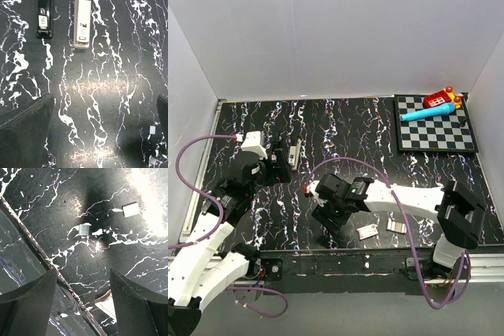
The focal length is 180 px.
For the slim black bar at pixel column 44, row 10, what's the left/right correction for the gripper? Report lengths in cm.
left 11.6
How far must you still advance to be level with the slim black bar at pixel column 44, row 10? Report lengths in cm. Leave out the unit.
22.0
